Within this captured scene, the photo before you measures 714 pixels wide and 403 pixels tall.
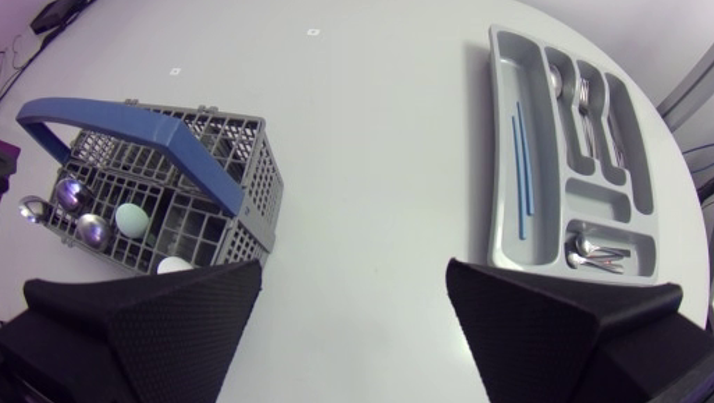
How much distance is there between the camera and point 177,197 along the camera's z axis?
0.706 feet

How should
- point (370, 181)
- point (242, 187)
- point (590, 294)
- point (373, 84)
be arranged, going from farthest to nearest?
point (373, 84)
point (370, 181)
point (242, 187)
point (590, 294)

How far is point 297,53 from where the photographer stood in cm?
43.2

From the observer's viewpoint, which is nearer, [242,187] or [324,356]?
[242,187]

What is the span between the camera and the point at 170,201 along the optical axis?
22.0cm

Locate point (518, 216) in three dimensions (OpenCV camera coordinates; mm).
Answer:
(192, 20, 342)

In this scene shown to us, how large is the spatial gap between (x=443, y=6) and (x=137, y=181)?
569 mm

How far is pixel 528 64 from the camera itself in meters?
0.420

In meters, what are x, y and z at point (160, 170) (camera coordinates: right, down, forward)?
(-0.160, -0.023, 0.222)

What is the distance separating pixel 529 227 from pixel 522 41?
0.291 m

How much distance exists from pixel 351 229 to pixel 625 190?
0.369 m

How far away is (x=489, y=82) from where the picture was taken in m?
0.423

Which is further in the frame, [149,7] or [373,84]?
[149,7]

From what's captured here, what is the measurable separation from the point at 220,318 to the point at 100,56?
2.328 ft

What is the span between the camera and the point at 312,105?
0.395 meters

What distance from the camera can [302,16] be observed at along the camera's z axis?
473 mm

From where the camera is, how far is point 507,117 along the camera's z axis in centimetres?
39.8

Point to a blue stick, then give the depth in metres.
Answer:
(518, 161), 0.368 metres
